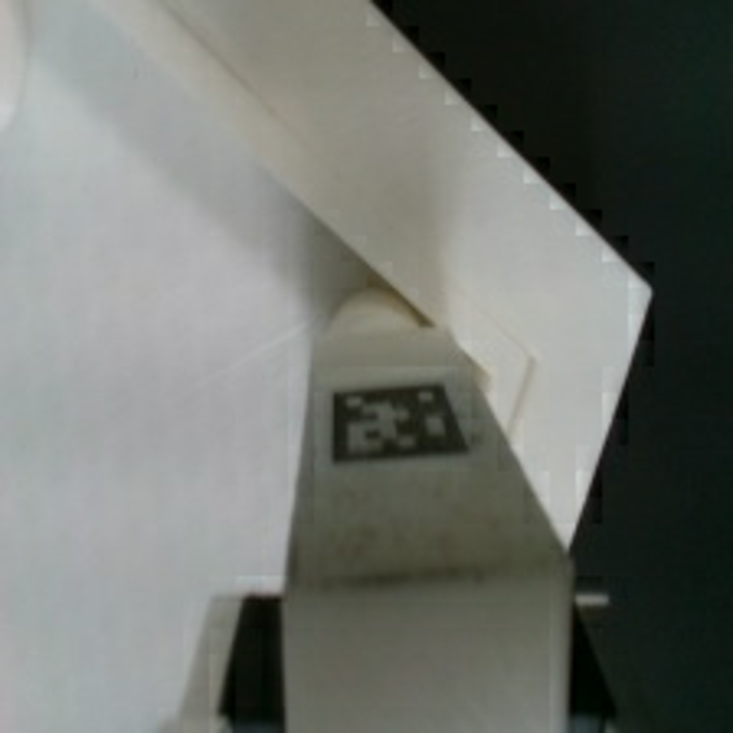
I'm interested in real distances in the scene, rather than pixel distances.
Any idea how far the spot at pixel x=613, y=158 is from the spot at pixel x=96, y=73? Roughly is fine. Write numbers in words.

thirteen centimetres

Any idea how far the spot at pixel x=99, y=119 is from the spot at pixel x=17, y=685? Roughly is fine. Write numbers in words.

nine centimetres

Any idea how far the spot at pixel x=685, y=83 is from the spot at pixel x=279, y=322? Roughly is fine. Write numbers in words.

eleven centimetres

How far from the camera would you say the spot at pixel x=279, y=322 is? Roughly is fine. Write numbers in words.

fourteen centimetres

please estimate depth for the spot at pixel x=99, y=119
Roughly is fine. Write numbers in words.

thirteen centimetres

